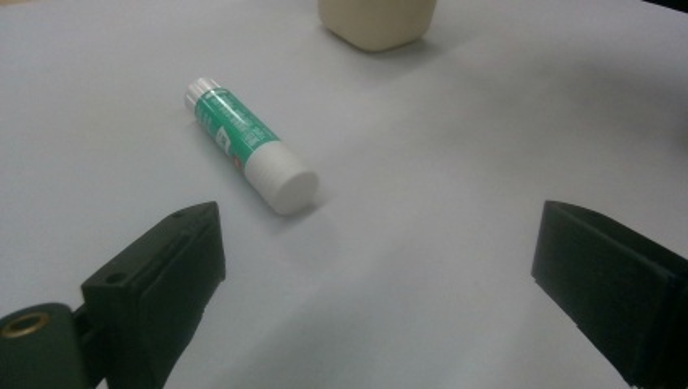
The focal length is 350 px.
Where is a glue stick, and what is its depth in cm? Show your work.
Position in the image: (279, 177)
Edge pixels: (233, 159), (265, 127)
Span in pixels = √((265 − 233)² + (159 − 127)²) = 45 px
Real span ≈ 2.2 cm
Depth = focal length × real span ÷ span in pixels = 350 × 2.2 ÷ 45 = 17.1 cm
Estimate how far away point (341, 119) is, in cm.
22.8
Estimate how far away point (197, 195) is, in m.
0.17
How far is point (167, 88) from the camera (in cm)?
23.4
